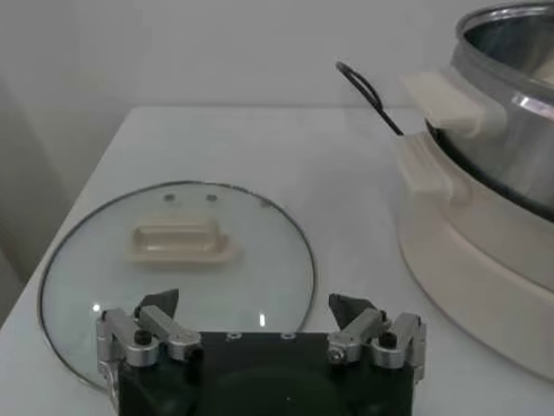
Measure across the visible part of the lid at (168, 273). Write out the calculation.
True size ≈ 28.0 cm
Edges: (38, 312), (303, 235)
Apparent size = √((303 - 38)² + (312 - 235)²) = 276 px
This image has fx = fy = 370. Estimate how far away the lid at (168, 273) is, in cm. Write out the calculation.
Depth = focal length · true size / apparent size = 370 · 28.0 / 276 = 37.5 cm
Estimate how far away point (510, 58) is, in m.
0.348
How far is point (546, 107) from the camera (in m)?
0.217
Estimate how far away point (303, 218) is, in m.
0.446
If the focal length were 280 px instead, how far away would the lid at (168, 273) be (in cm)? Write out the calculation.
Depth = focal length · true size / apparent size = 280 · 28.0 / 276 = 28.4 cm
